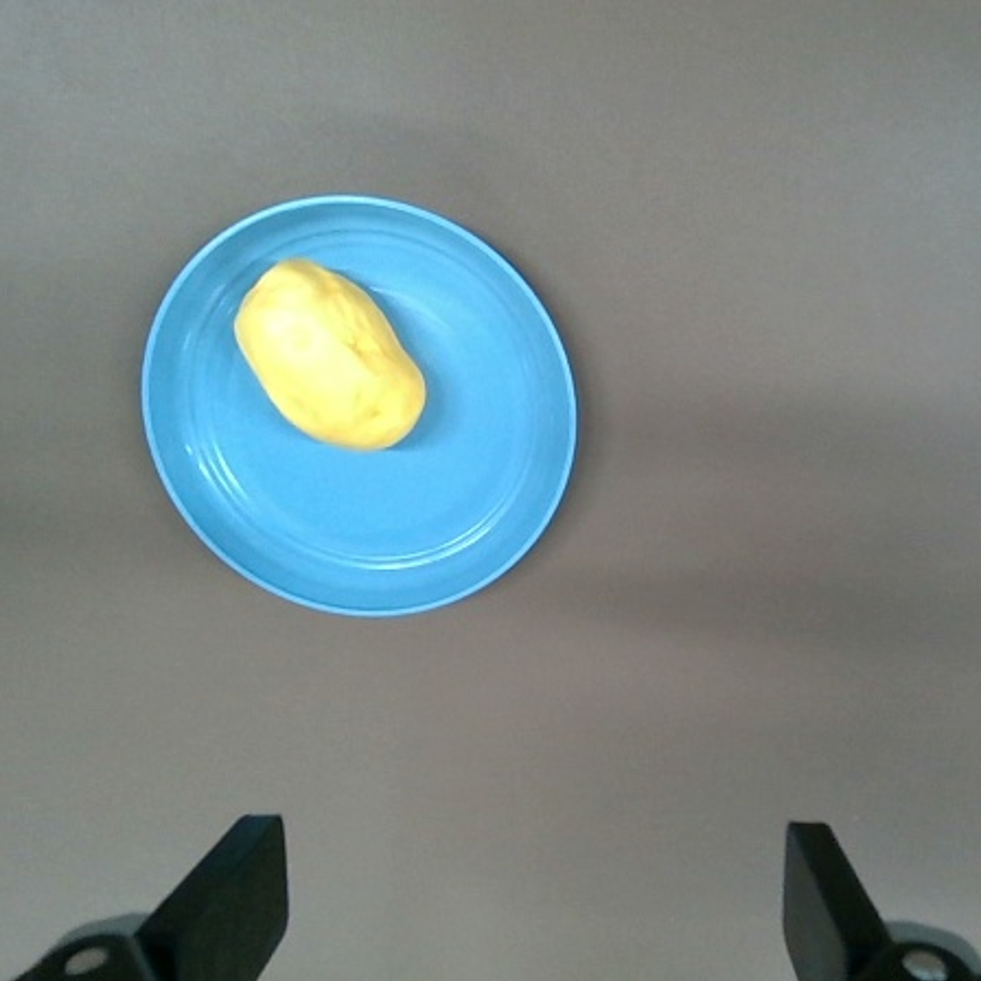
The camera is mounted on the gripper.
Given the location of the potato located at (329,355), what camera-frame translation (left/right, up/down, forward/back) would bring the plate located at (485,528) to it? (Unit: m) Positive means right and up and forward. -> (-0.057, 0.074, -0.070)
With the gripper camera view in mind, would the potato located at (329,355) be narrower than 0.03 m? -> no
